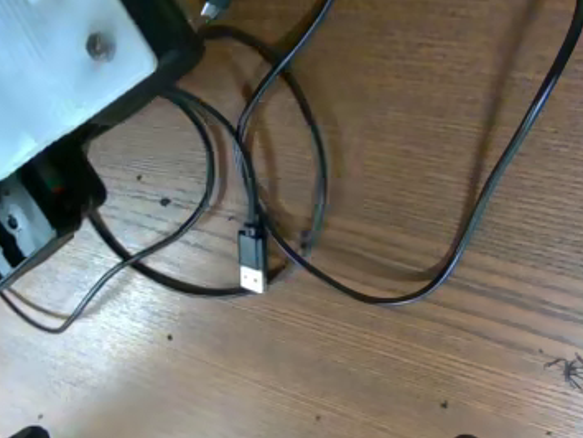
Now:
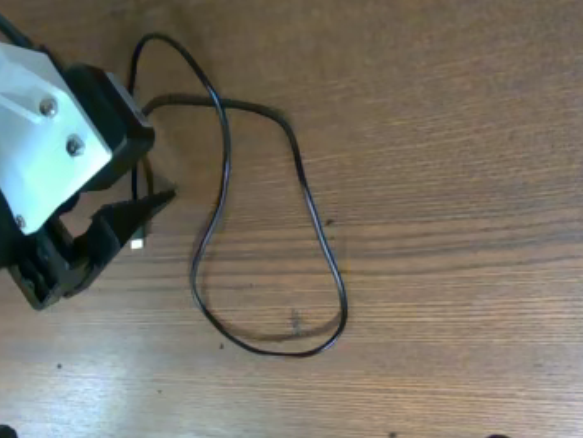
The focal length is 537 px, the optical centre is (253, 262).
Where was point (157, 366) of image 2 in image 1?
[326, 389]
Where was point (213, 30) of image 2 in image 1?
out of view
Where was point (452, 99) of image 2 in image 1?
out of view
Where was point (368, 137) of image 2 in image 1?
out of view
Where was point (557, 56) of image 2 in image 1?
out of view
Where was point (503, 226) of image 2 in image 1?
out of view
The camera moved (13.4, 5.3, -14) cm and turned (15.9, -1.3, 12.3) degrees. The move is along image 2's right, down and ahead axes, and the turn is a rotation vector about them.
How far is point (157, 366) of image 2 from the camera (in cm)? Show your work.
Same point in image 1: (326, 389)
Lens distortion: small
With the camera's turn undone = (326, 389) rotated by (-15.9, 1.3, -12.3) degrees = (393, 539)
Shift in x = 393 − 157 = 236 px
Pixels from centre = 393 − 253 = 140 px
Depth = (focal length × move right − pixels from centre × move ahead) / shift = (537 × 13.4 − 140 × (-14)) / 236 = (7195.8 − (-1960)) / 236 = 9155.8 / 236 = 38.8 cm
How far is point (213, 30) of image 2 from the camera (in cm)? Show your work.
Same point in image 1: out of view, so can't triangulate
Depth ≈ 30.9 cm
